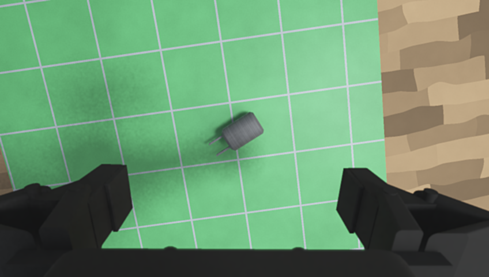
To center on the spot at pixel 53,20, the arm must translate left.
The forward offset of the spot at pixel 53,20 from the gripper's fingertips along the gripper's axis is 165 mm.
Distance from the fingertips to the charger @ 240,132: 118 mm.
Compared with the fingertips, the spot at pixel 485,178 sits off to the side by 256 mm to the right.
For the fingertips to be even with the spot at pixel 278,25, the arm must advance 161 mm.
